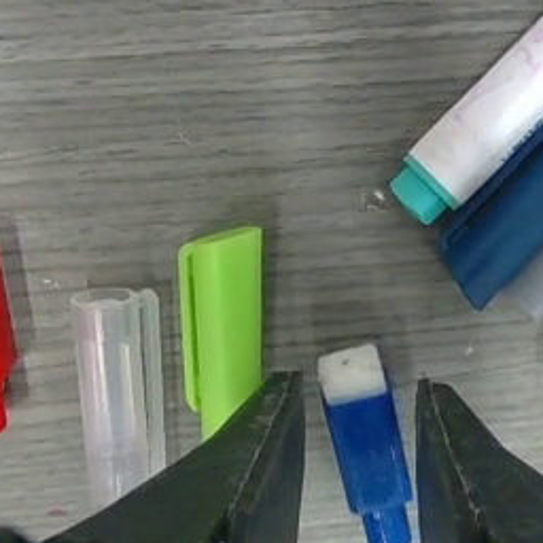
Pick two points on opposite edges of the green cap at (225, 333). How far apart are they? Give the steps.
Real size ≈ 1.4 cm
Endpoints: (183, 333), (261, 333)
Size in the image = 261 - 183 = 78 px
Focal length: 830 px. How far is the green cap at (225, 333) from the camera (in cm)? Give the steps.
Distance = focal length × real size / size in the image = 830 × 1.4 / 78 = 14.9 cm
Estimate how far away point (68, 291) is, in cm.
14.9
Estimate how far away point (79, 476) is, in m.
0.161
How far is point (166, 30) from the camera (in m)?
0.137
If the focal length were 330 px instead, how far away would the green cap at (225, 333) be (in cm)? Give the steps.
Distance = focal length × real size / size in the image = 330 × 1.4 / 78 = 5.9 cm
